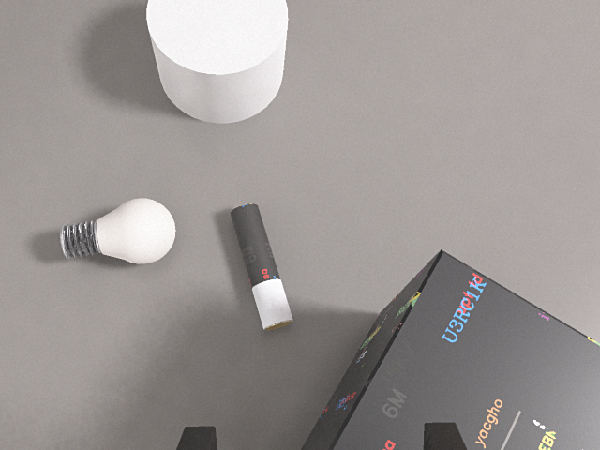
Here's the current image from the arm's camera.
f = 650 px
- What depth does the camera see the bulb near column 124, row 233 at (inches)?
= 8.4
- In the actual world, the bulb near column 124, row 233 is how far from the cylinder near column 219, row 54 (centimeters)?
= 6.8
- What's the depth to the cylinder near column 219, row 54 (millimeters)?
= 221
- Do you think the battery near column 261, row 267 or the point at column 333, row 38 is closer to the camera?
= battery near column 261, row 267
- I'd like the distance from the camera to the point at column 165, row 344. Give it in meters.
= 0.223
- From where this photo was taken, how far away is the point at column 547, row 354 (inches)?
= 5.9
